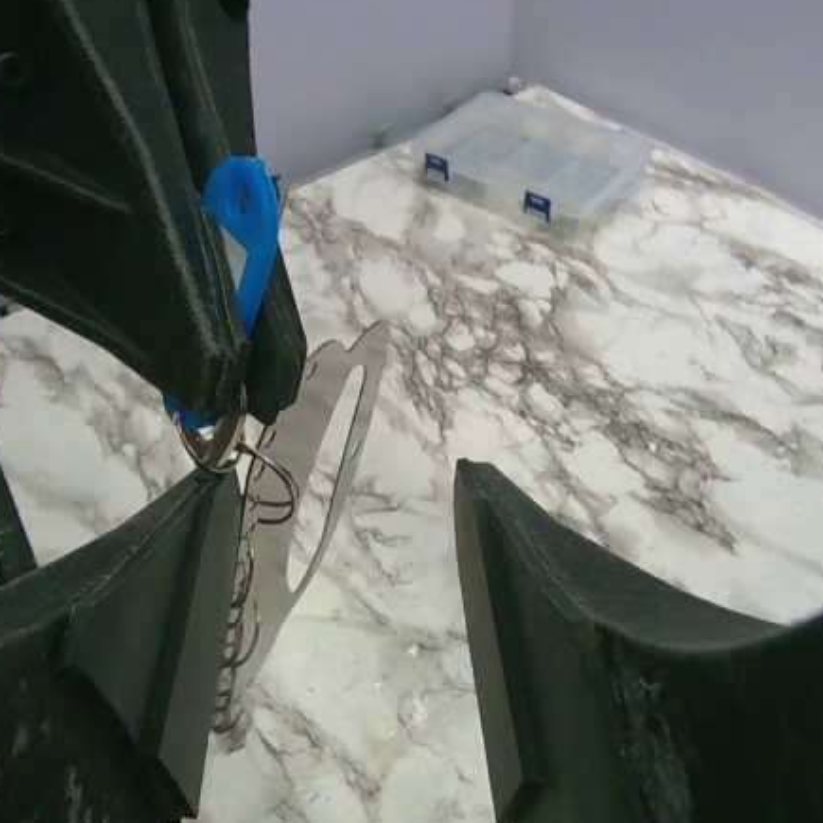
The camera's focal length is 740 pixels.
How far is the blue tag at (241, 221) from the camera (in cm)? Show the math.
Actual span ≈ 2.6 cm
Edges: (241, 157), (241, 322)
Span in the image = 322 − 157 = 165 px
Depth = focal length × actual span ÷ span in the image = 740 × 2.6 ÷ 165 = 11.7 cm
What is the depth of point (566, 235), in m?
0.693
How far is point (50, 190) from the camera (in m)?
0.134
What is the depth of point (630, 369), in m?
0.573
